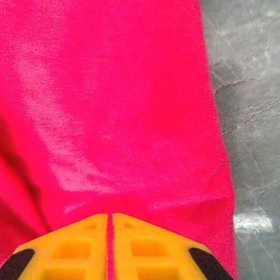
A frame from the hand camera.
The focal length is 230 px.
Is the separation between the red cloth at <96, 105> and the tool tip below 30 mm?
No
